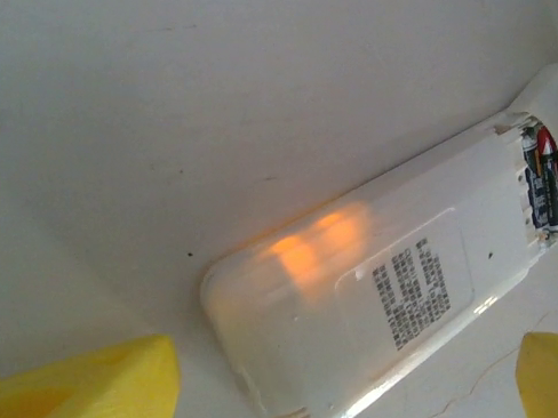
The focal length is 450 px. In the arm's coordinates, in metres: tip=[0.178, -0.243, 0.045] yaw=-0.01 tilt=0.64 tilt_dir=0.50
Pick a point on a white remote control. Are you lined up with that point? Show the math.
White remote control: at (363, 292)
Going straight down, the gripper lands at: (315, 331)
Gap right in the image ≈ 0.014 m
Gap up in the image ≈ 0.006 m
Image right, in the arm's axes = (cos(yaw), sin(yaw)) = (cos(-0.01), sin(-0.01)) = (1.000, -0.010)
Image up, in the arm's axes = (-sin(yaw), cos(yaw)) = (0.010, 1.000)
Move = gap right * image right + gap up * image up = 0.014 * (1.000, -0.010) + 0.006 * (0.010, 1.000) = (0.014, 0.006) m
Goal = tip + move = (0.178, -0.243) + (0.014, 0.006) = (0.192, -0.237) m
Length of the move = sqrt(0.014^2 + 0.006^2) = 0.015 m
Lined up (within 0.02 m)? 0.015 < 0.02, so yes
